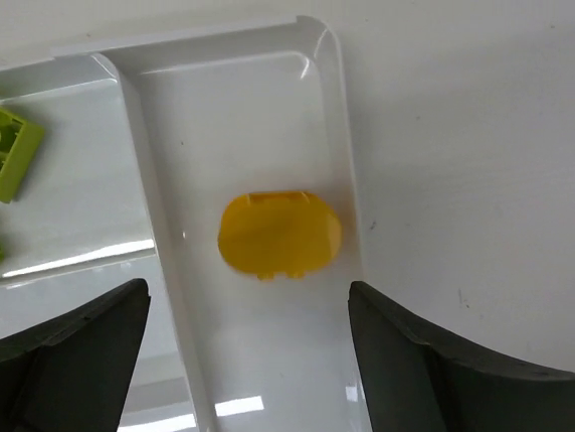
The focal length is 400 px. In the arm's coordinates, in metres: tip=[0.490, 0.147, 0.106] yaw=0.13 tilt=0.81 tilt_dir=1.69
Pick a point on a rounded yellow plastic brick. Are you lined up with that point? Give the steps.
Rounded yellow plastic brick: at (280, 235)
Going straight down, the gripper lands at: (250, 269)
Error right in the image ≈ 0.015 m
Error up in the image ≈ 0.018 m
Image right, in the arm's axes = (cos(yaw), sin(yaw)) = (cos(0.13), sin(0.13)) = (0.992, 0.130)
Image up, in the arm's axes = (-sin(yaw), cos(yaw)) = (-0.130, 0.992)
Move = error right × image right + error up × image up = 0.015 × (0.992, 0.130) + 0.018 × (-0.130, 0.992) = (0.013, 0.020) m
New position = tip + move = (0.490, 0.147) + (0.013, 0.020) = (0.503, 0.167) m
Length of the move = √(0.013² + 0.020²) = 0.024 m
Lined up (within 0.02 m)? 0.024 ≥ 0.02, so no
